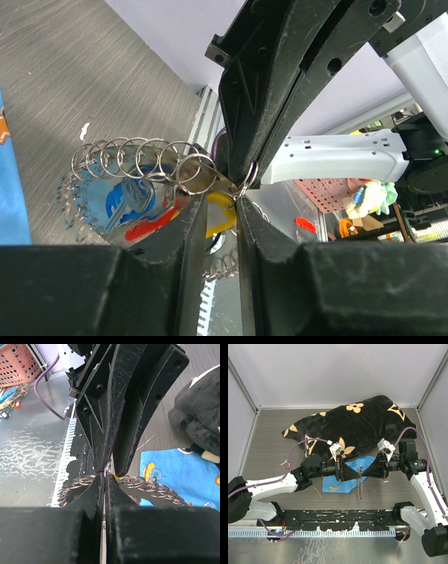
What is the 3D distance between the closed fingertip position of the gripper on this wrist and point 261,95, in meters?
0.06

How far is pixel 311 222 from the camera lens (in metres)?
0.83

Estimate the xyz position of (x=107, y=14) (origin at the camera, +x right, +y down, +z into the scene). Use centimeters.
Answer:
(-21.6, -28.6, 50.2)

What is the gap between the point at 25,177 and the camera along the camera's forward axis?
0.29 m

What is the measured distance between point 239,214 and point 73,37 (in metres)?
0.45

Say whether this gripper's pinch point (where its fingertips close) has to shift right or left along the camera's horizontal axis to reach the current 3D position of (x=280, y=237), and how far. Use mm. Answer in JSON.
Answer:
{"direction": "right", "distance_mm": 20}

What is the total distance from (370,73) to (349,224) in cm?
336.3

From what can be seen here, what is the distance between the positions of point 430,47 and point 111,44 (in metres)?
0.46

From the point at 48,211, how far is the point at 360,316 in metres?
0.34

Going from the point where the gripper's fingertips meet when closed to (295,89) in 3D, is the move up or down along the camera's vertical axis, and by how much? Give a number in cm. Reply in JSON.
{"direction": "up", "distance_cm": 6.0}

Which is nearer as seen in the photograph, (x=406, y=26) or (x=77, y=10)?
(x=406, y=26)

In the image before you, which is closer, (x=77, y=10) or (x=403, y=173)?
(x=403, y=173)

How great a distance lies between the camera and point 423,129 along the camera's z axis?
0.36 metres

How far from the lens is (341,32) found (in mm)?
140

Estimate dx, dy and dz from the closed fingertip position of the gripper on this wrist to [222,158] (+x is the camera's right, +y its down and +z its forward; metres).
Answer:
(0.000, -0.033, 0.228)

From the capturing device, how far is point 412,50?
0.787ft

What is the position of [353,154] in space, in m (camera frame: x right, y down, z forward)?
(0.173, -0.019, 0.364)

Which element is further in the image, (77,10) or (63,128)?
(77,10)

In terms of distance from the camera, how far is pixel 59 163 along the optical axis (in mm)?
325

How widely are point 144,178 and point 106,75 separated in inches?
13.62

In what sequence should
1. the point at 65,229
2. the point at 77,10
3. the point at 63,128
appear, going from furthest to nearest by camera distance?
the point at 77,10
the point at 63,128
the point at 65,229

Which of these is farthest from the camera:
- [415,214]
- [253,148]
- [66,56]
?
[415,214]

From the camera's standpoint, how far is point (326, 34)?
141 millimetres

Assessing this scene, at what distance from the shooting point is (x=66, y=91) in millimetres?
372

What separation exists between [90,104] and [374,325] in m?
0.43

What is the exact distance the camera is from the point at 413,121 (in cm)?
37.4

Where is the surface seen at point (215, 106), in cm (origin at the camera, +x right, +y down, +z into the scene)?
(-2.1, -15.0, 66.0)
